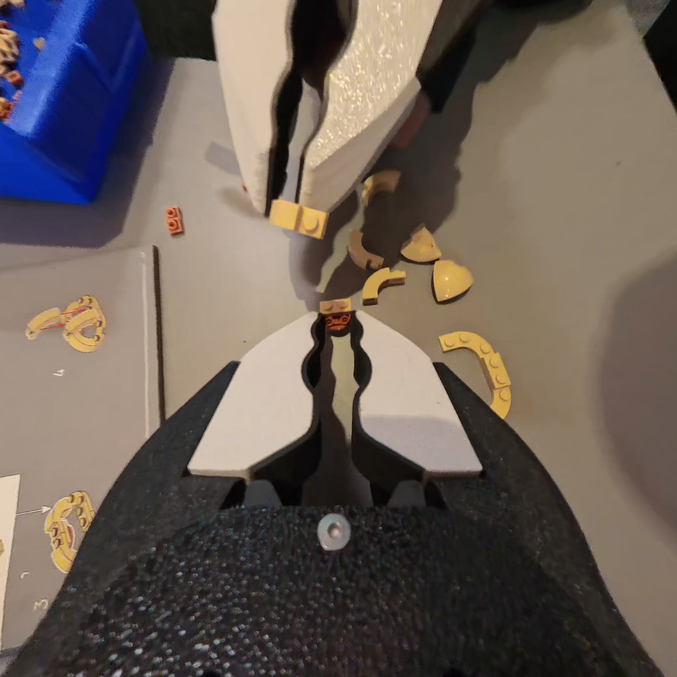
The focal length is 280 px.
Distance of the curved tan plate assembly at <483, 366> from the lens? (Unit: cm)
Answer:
14.2 centimetres
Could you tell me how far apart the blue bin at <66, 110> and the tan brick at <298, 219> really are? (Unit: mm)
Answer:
145 millimetres
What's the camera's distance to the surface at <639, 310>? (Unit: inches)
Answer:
5.8 inches
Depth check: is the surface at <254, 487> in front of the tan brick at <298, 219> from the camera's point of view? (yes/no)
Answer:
yes
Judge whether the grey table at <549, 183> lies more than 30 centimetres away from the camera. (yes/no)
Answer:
no
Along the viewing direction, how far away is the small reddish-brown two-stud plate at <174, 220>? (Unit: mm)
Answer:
166 millimetres
